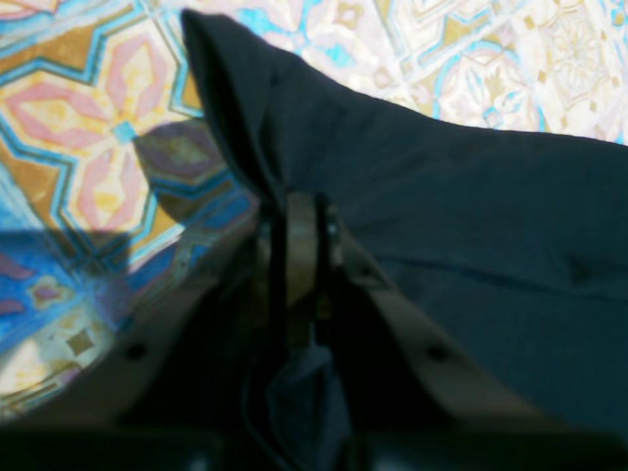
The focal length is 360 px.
the point at x=521, y=353/the point at x=53, y=214 closer to camera: The point at x=53, y=214
the point at x=551, y=239/the point at x=169, y=198 closer to camera: The point at x=169, y=198
the point at x=609, y=161/the point at x=80, y=133 closer to camera: The point at x=80, y=133
distance from the point at x=551, y=239 to the point at x=521, y=353: 68 mm
